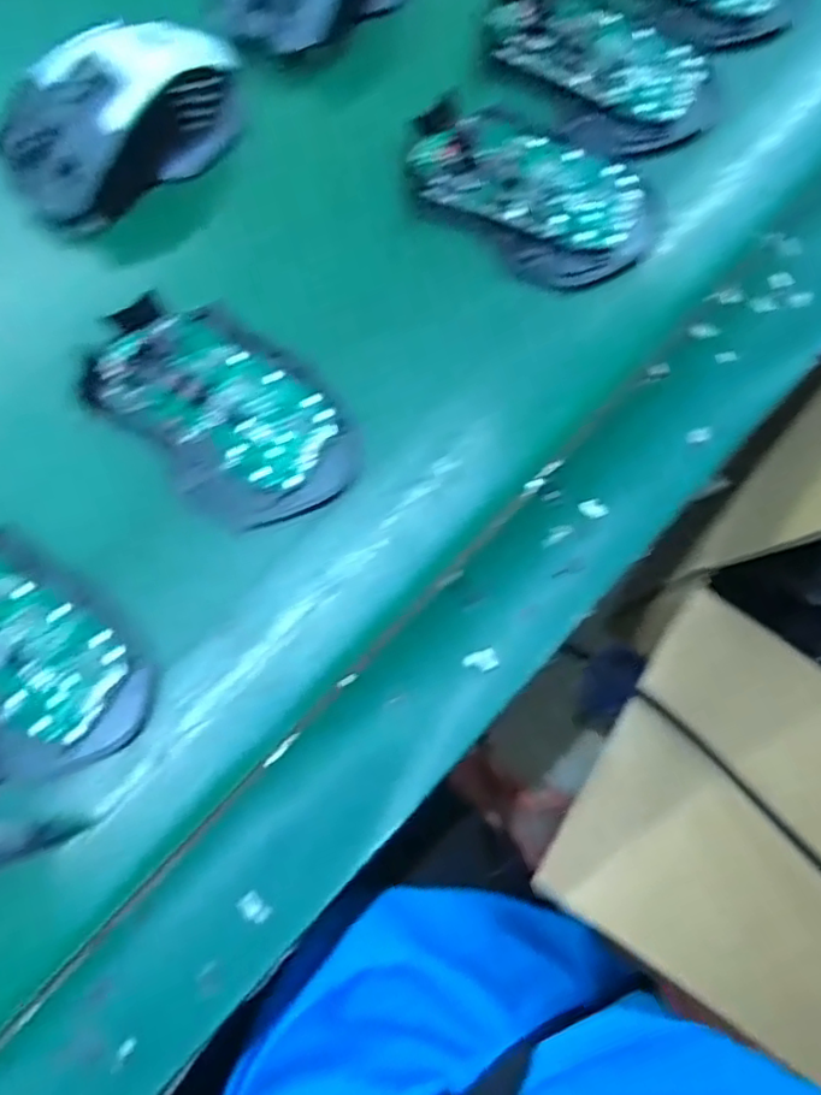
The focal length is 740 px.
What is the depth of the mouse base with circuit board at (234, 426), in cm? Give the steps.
Opposite edges: (113, 312), (328, 502)
Physical size ≈ 11.5 cm
Apparent size = √((328 − 113)² + (502 − 312)²) = 287 px
Depth = focal length × physical size ÷ apparent size = 740 × 11.5 ÷ 287 = 29.7 cm
